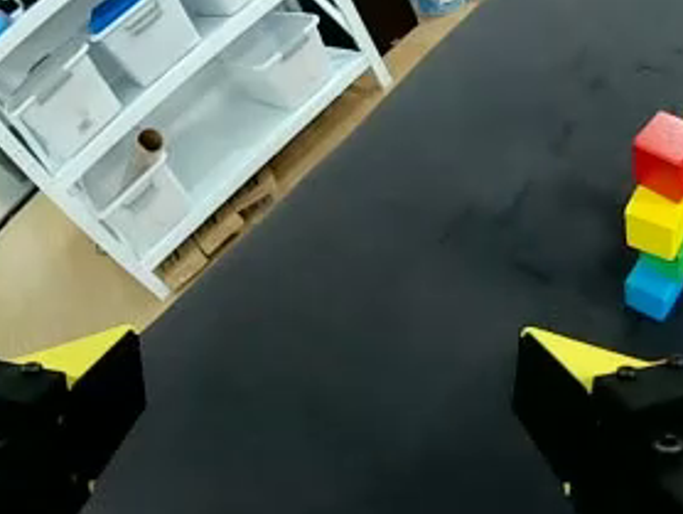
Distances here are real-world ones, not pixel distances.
[request] How much distance lies between pixel [148, 55] and pixel [544, 156], point to point?
[reply] 125.5 cm
[request] Depth of pixel [544, 156] from the viewer?
[reply] 40.1 cm
[request] What depth would a depth sensor at the camera report for pixel [106, 45]?
[reply] 122.9 cm
[request] How far is pixel [180, 377] from pixel [106, 45]?
[reply] 116.0 cm
[request] Relative to the camera, is pixel [180, 377] farther off than pixel [148, 55]? Return a boolean.
[reply] false
[request] what depth is pixel [431, 153] at
[reply] 46.3 cm
[request] How much distance separates the camera from pixel [413, 193]?
[reply] 44.4 cm
